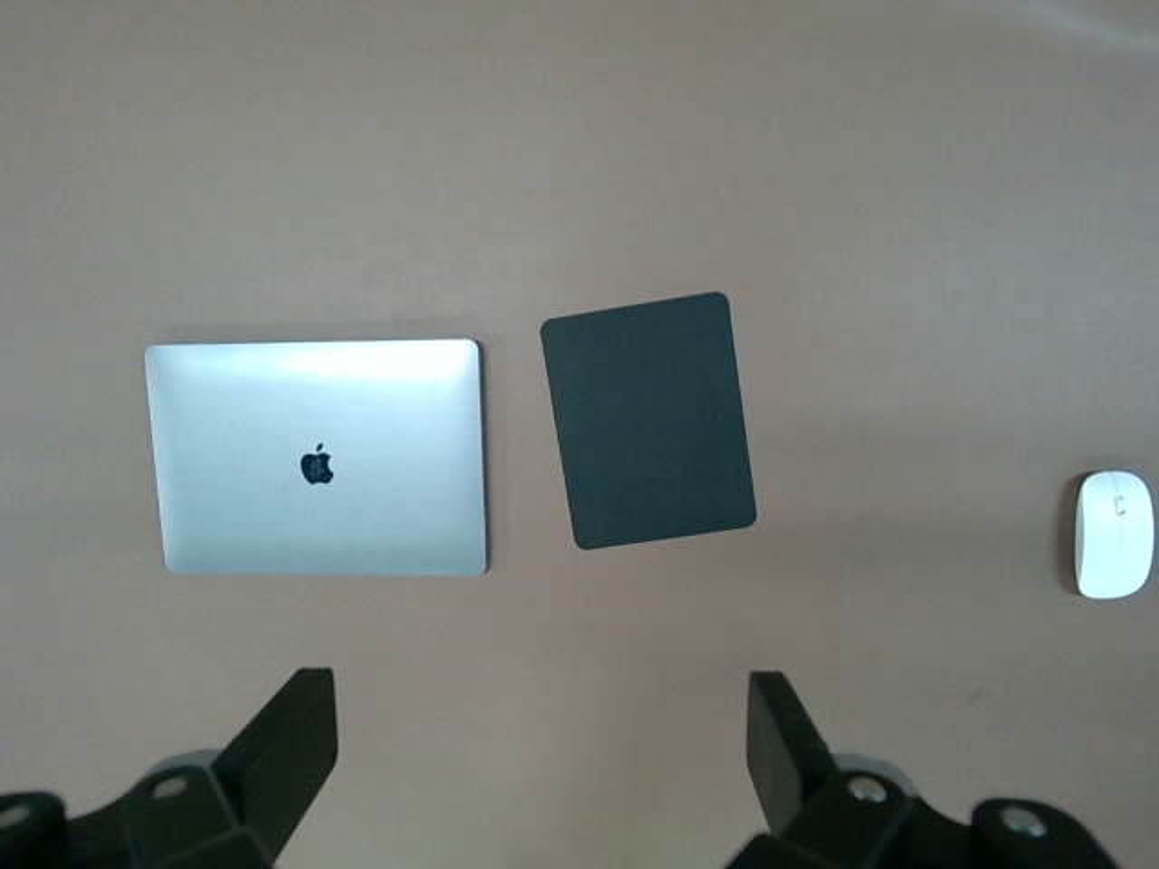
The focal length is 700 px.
Q: Compared with 9 centimeters, is the laptop at (312,457) wider?
1) No
2) Yes
A: 2
Q: Given that the laptop at (312,457) won't move, must the mouse at (1112,516) go left or right to reach it?
1) right
2) left
A: 2
